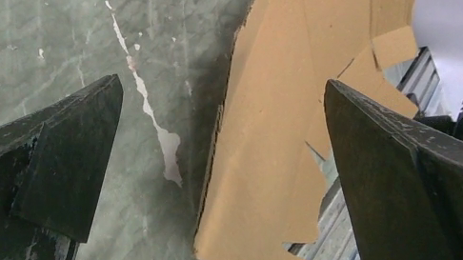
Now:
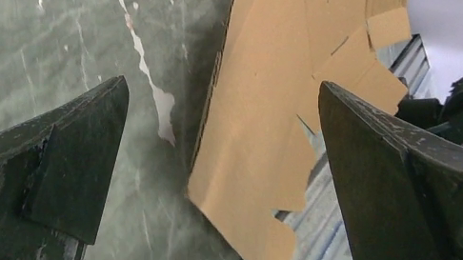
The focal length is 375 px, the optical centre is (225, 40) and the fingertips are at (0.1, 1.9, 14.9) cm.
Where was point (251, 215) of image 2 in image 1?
[262, 251]
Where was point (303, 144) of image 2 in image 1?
[313, 171]
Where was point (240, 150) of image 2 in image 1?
[248, 184]
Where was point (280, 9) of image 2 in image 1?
[283, 42]
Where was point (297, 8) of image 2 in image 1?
[300, 37]
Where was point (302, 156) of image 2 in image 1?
[313, 184]
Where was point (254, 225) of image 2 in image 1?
out of view
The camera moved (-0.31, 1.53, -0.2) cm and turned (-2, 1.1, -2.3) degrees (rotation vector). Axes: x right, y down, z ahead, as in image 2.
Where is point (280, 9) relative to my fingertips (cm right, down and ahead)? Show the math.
Same point in image 1: (283, 42)
Lens distortion: small
Corrected for the turn = (283, 42) rotated by (2, -1.1, 2.3) degrees = (276, 31)
Parallax in y = 31 - 9 = 22 px
Pixels from centre = 31 - 40 = -9 px
Depth = (focal length * move down - pixels from centre * move ahead) / parallax = (375 * 1.53 - (-9) * (-0.2)) / 22 = (573.75 - 1.8) / 22 = 571.95 / 22 = 26.0 cm
Right of the camera = (x - centre x) * depth / focal length = (280 - 225) * 26.0 / 375 = 3.8 cm
Down from the camera = (y - centre y) * depth / focal length = (9 - 40) * 26.0 / 375 = -2.1 cm
From the fingertips = (right, down, depth) - fingertips = (3.8, -2.1, 26.0) - (0.1, 1.9, 14.9) = (3.7, -4.0, 11.1) cm
Between the fingers? no
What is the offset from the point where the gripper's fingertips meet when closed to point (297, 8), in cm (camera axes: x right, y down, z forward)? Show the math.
Same point in image 1: (300, 37)
Lens distortion: small
Corrected for the turn = (300, 37) rotated by (2, -1.1, 2.3) degrees = (293, 27)
Parallax in y = 27 - 8 = 19 px
Pixels from centre = 27 - 40 = -13 px
Depth = (focal length * move down - pixels from centre * move ahead) / parallax = (375 * 1.53 - (-13) * (-0.2)) / 19 = (573.75 - 2.6) / 19 = 571.15 / 19 = 30.1 cm
Right of the camera = (x - centre x) * depth / focal length = (297 - 225) * 30.1 / 375 = 5.8 cm
Down from the camera = (y - centre y) * depth / focal length = (8 - 40) * 30.1 / 375 = -2.6 cm
From the fingertips = (right, down, depth) - fingertips = (5.8, -2.6, 30.1) - (0.1, 1.9, 14.9) = (5.7, -4.5, 15.2) cm
Between the fingers? no
